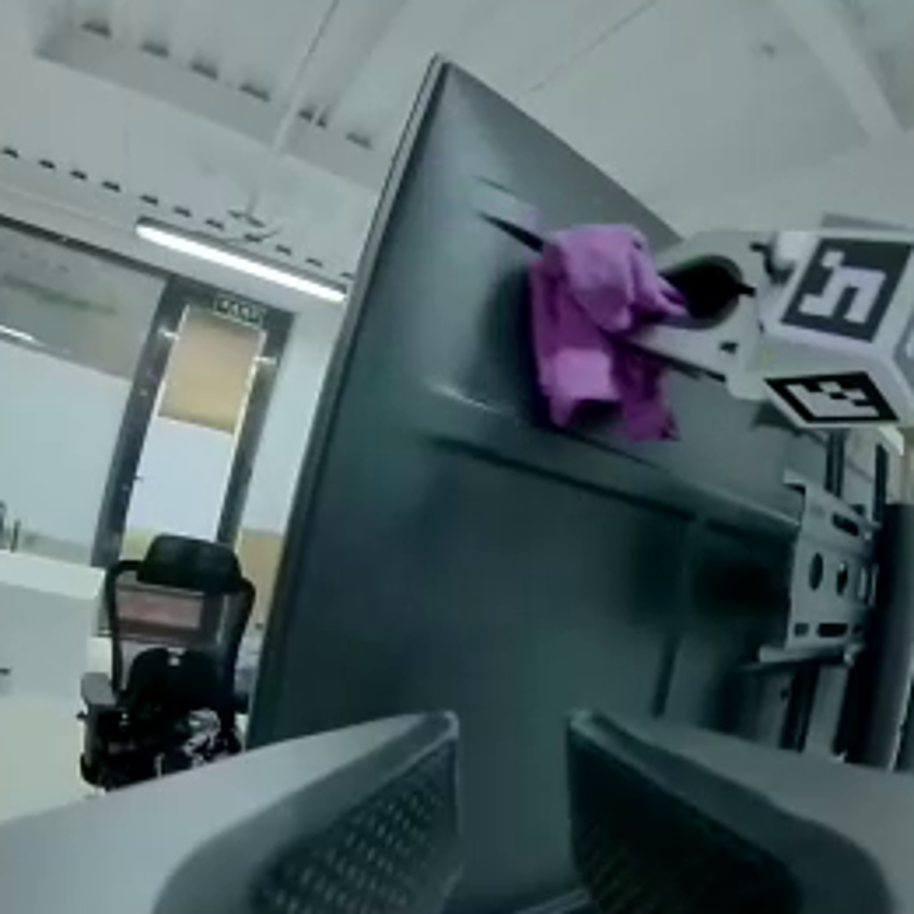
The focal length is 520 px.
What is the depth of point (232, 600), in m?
1.871
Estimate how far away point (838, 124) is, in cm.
189.5
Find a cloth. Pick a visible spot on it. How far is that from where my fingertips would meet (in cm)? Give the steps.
Where the fingertips would meet: pixel (553, 683), depth ≈ 11.0 cm
Cloth: pixel (597, 285), depth ≈ 32.0 cm
Ahead = object depth − fingertip depth = 32.0 − 11.0 = 21.0 cm
Right of the fingertips ≈ 4.2 cm
Down from the fingertips ≈ -15.2 cm
Straight-line distance = √(ahead² + right² + down²) = √(21.0² + 4.2² + (-15.2)²) = 26.3 cm
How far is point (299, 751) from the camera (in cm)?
8.1
